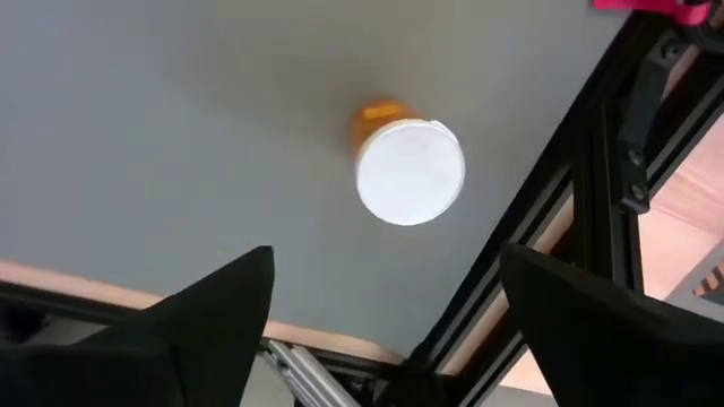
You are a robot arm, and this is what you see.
<question>Relative to the camera, is the black frame rail at [600, 193] farther off than the spot at [204, 157]?
Options: Yes | No</question>
<answer>No</answer>
<question>I want to know how far the black frame rail at [600, 193] is from the spot at [684, 254].
Options: 16.5 cm | 28.9 cm</question>
<answer>16.5 cm</answer>
<question>Next: depth of the spot at [684, 254] minus depth of the spot at [199, 302].
Options: 39.1 cm | 27.9 cm | 14.1 cm | 19.8 cm</question>
<answer>19.8 cm</answer>
<question>What's the depth to the spot at [230, 28]?
Options: 8.5 cm | 17.9 cm</question>
<answer>17.9 cm</answer>
<question>What's the camera's distance to the spot at [608, 233]?
Options: 16.1 cm | 9.9 cm</question>
<answer>16.1 cm</answer>
<question>Range to the spot at [606, 231]?
Options: 23.6 cm | 16.2 cm</question>
<answer>16.2 cm</answer>
<question>Where along the depth axis is the spot at [610, 192], counting from the camera?
Options: 24.2 cm | 17.2 cm | 12.2 cm | 34.0 cm</question>
<answer>17.2 cm</answer>
